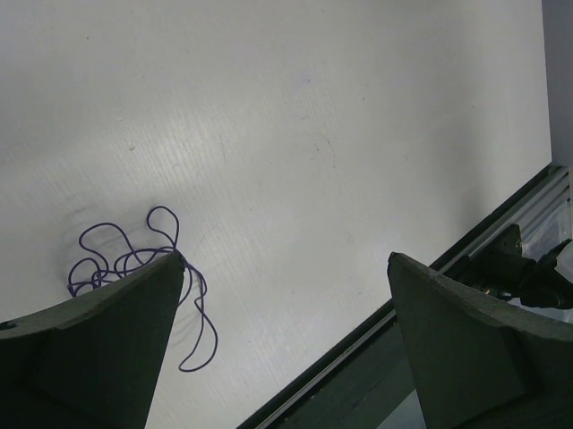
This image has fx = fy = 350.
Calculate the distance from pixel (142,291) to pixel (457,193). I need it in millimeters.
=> roughly 513 mm
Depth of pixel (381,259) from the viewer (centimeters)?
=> roughly 45.4 cm
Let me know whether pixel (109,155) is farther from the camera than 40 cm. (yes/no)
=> no
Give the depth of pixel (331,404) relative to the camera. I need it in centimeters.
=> roughly 44.2 cm
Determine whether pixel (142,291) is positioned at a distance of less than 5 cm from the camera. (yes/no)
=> no
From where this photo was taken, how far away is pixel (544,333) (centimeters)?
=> roughly 6.5 cm
